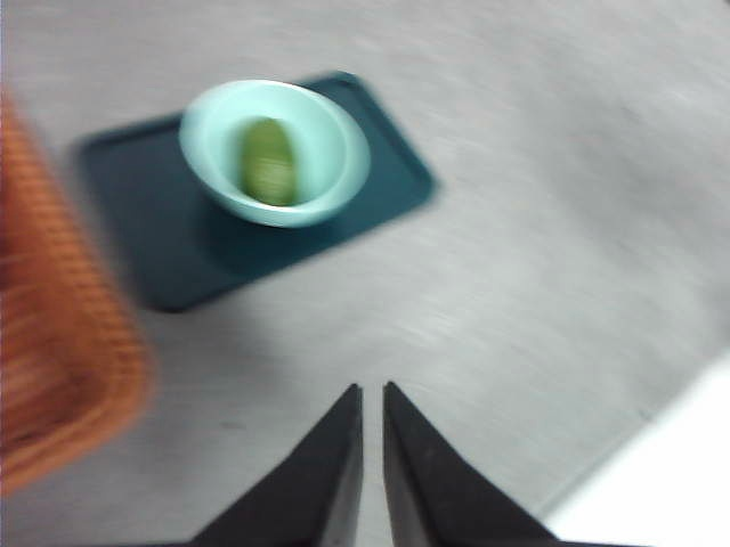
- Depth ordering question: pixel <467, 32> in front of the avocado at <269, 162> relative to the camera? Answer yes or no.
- no
